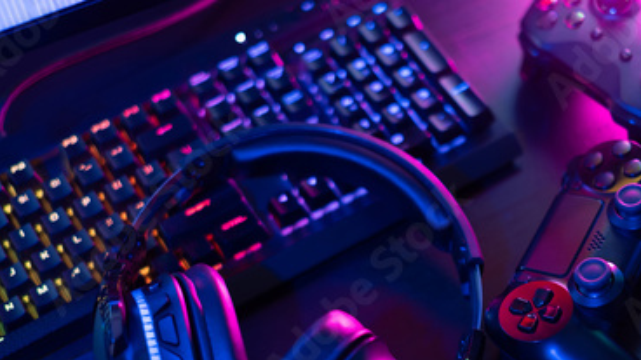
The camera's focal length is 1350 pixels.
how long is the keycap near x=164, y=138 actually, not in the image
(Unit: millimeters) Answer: approx. 31 mm
